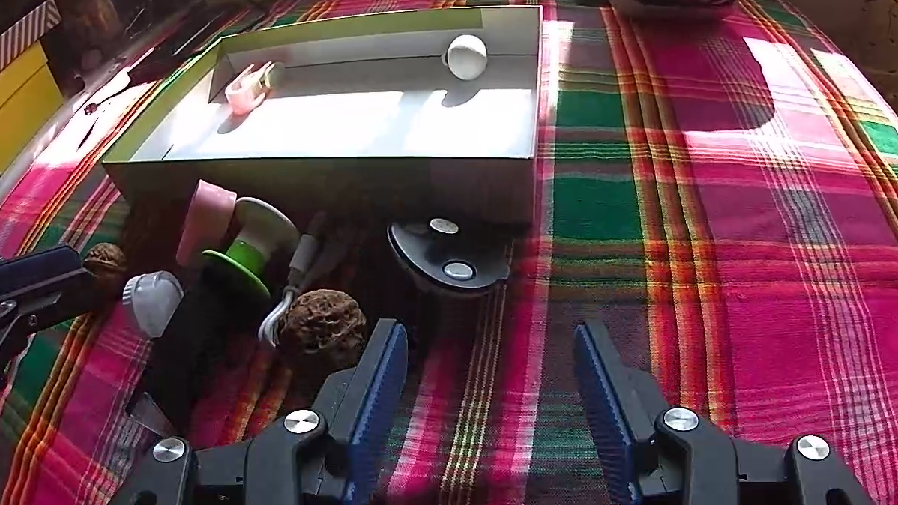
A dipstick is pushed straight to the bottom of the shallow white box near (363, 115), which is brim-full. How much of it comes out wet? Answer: 1.3 inches
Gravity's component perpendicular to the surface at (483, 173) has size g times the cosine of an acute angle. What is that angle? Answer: 90 degrees
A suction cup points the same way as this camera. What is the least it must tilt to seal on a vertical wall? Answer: 50 degrees
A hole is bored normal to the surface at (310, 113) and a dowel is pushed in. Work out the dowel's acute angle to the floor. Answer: 88 degrees
